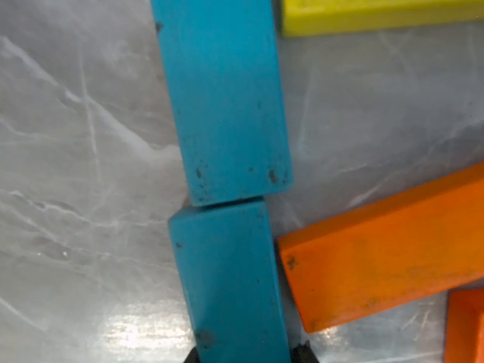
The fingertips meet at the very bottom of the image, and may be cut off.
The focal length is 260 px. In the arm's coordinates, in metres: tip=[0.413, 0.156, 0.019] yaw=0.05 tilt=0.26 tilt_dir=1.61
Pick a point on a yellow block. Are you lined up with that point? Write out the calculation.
Yellow block: pixel (314, 13)
Where the gripper would land: (254, 361)
Gap right in the image ~ 0.014 m
Gap up in the image ~ 0.102 m
Image right, in the arm's axes = (cos(yaw), sin(yaw)) = (cos(0.05), sin(0.05)) = (0.999, 0.050)
Image up, in the arm's axes = (-sin(yaw), cos(yaw)) = (-0.050, 0.999)
Move = gap right * image right + gap up * image up = 0.014 * (0.999, 0.050) + 0.102 * (-0.050, 0.999) = (0.009, 0.103) m
Target = tip + move = (0.413, 0.156) + (0.009, 0.103) = (0.422, 0.259) m
Length of the move = sqrt(0.009**2 + 0.103**2) = 0.103 m
Lined up (within 0.02 m)? 0.103 >= 0.02, so no
